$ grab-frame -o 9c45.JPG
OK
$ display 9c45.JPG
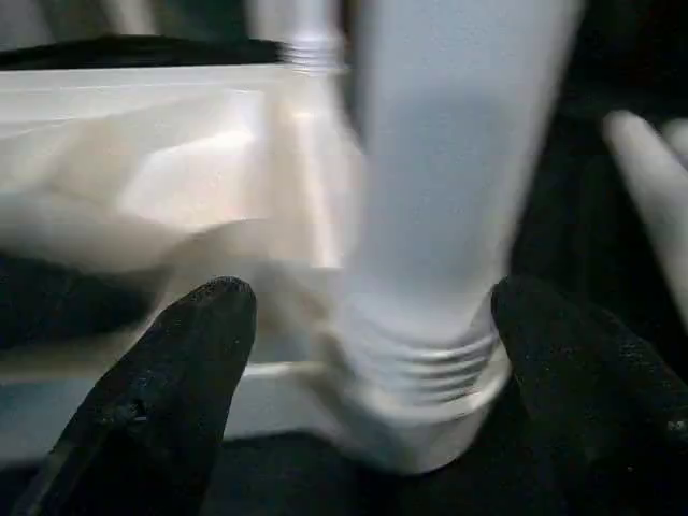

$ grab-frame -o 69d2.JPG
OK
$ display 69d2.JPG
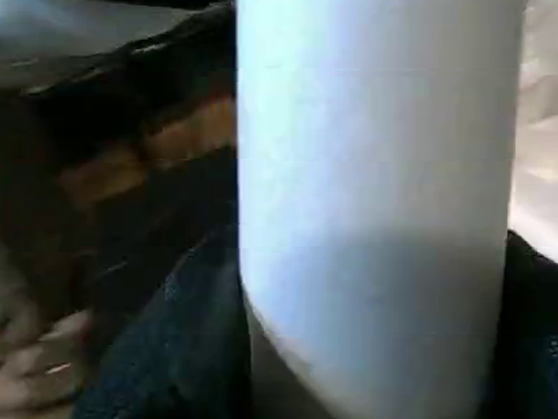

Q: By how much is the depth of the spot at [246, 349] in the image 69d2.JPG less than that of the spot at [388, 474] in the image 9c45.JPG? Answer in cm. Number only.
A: 8.7
